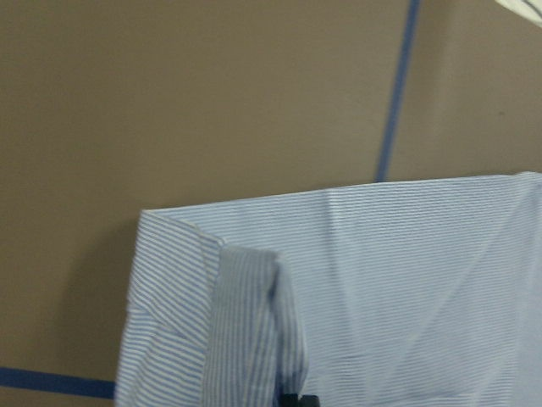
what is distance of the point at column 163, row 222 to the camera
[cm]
about 25.0 cm
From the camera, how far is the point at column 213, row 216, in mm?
about 271 mm
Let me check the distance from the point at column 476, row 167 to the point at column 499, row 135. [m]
about 0.048 m
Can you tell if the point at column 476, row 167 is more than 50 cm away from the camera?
no
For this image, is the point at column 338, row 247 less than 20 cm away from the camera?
no
